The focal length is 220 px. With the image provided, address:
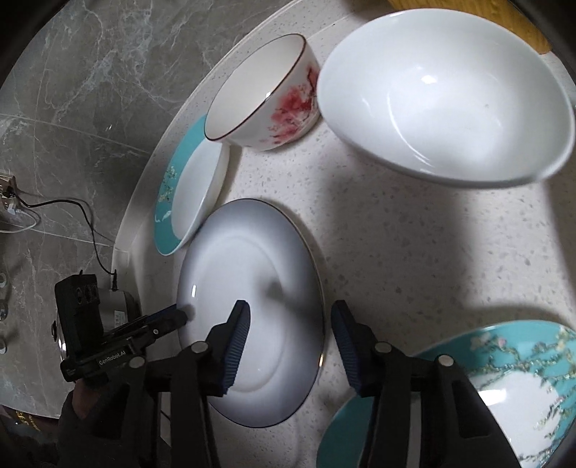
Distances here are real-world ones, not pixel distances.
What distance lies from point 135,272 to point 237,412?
0.494m

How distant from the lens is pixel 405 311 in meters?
0.108

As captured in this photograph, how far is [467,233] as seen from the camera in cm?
9.0

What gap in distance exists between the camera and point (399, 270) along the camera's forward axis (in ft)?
0.375

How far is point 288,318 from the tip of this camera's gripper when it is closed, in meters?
0.017

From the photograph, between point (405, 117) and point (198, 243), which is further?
point (198, 243)

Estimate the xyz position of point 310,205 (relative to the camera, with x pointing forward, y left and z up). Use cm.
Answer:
(15.9, -1.6, 3.3)

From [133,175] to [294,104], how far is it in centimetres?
41.9

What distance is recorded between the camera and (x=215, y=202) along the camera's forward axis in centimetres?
23.2

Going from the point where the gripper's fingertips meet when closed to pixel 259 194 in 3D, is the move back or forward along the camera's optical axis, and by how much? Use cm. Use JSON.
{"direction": "forward", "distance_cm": 6.6}

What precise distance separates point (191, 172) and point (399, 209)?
29.9cm

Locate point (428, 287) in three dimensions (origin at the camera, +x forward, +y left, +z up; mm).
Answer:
(102, -76, -20)

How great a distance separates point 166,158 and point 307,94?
340 millimetres

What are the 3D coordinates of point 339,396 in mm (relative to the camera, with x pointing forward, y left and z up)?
(121, -33, -97)

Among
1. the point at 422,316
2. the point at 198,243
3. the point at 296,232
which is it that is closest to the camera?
the point at 422,316

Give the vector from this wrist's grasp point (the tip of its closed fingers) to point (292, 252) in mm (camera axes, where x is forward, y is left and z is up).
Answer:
(18, -1, 35)

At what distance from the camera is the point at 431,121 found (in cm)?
10.3

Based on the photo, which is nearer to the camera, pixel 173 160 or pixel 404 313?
pixel 404 313

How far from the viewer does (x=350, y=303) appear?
0.429ft

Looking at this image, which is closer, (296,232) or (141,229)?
(296,232)

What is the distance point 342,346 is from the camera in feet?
0.303

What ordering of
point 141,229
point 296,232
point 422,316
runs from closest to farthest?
1. point 422,316
2. point 296,232
3. point 141,229

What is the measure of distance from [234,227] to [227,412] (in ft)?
0.562

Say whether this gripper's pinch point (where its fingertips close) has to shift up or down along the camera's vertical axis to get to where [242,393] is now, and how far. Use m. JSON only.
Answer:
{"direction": "down", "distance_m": 0.084}

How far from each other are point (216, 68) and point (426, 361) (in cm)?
36.8

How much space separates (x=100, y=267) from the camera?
1.668 feet

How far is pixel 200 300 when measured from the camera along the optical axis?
0.712ft
